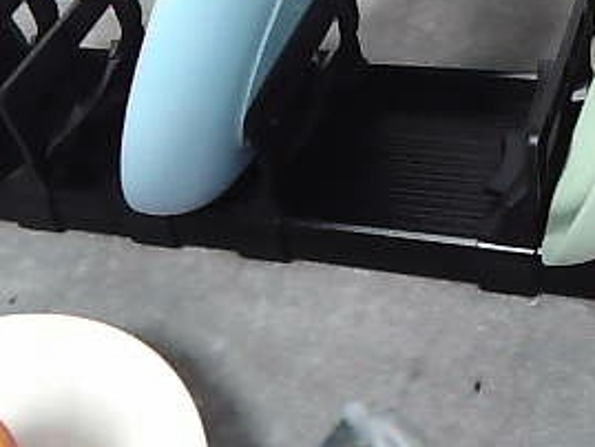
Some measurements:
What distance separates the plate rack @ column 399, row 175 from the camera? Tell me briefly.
Looks like 44.2 centimeters.
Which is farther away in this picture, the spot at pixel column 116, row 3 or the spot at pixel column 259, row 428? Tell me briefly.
The spot at pixel column 116, row 3, by depth.
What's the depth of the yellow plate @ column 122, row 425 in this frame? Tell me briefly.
Maybe 37.6 centimeters.
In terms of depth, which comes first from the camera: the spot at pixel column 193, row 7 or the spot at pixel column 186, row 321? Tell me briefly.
The spot at pixel column 193, row 7 is the nearer one.
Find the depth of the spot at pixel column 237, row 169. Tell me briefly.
39.7 centimeters.
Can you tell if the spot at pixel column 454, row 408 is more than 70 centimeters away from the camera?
nope
